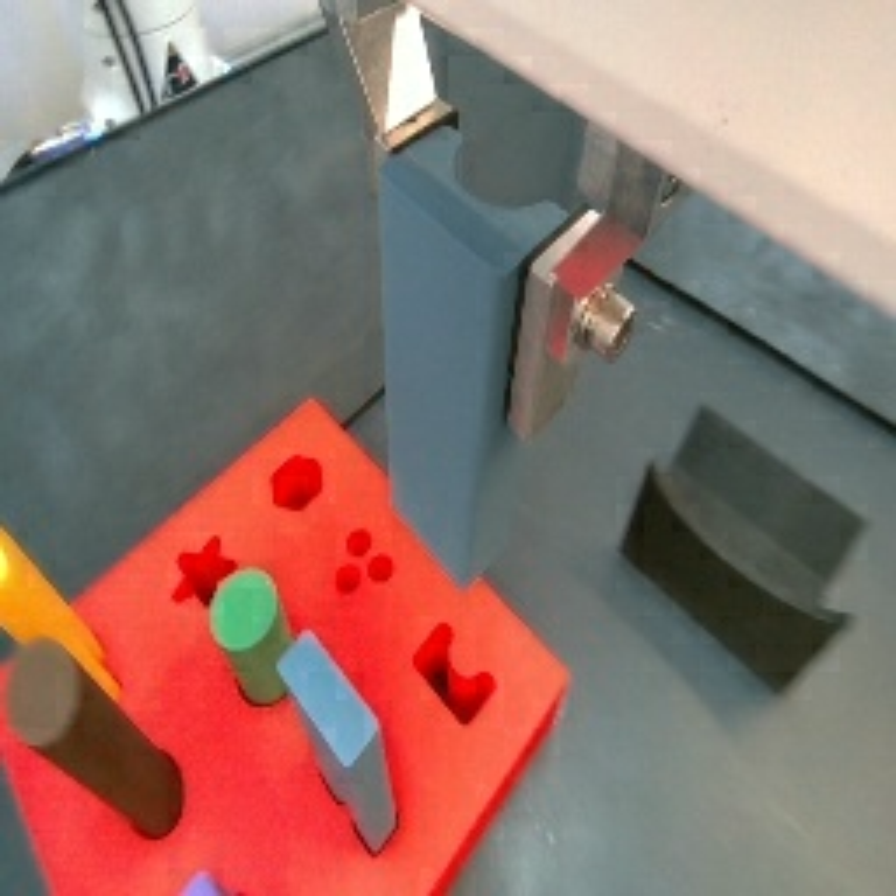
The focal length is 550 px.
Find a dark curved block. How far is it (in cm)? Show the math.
Location: (691, 537)
Edges: (667, 471), (842, 627)
Apparent span = √((842 − 667)² + (627 − 471)²) = 234 px
Actual span ≈ 14.7 cm
Distance from the camera = focal length × actual span / apparent span = 550 × 14.7 / 234 = 34.6 cm
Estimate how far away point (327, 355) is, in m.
0.44
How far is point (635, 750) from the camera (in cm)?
32.7
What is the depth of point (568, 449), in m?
0.44
